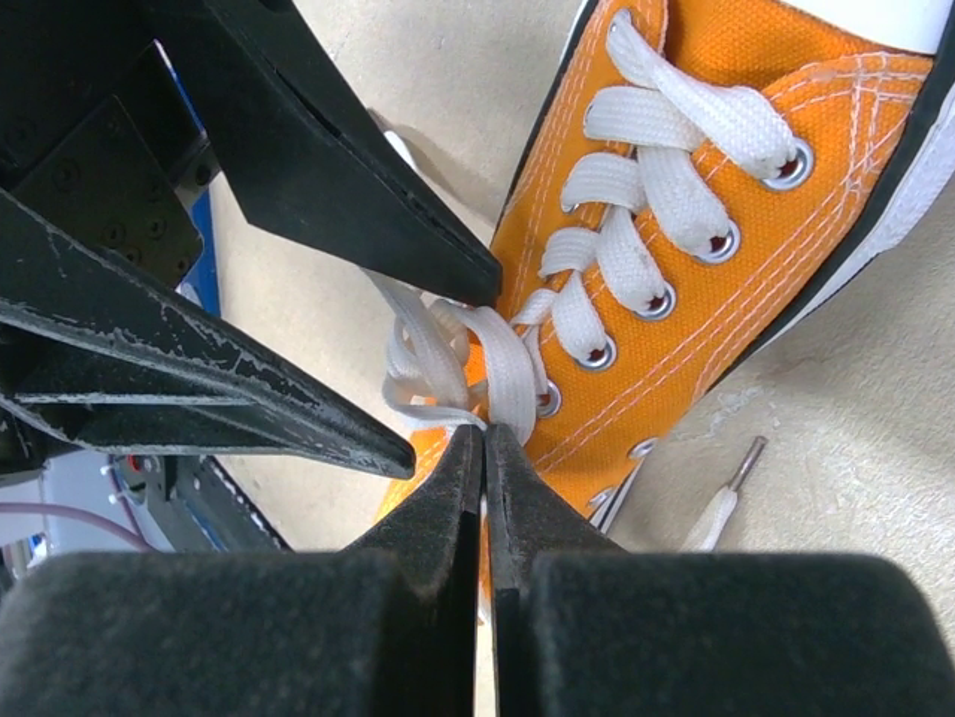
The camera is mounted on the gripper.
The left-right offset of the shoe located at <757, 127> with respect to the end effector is 4.6 cm right.
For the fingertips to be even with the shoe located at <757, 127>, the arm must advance 1.8 cm.
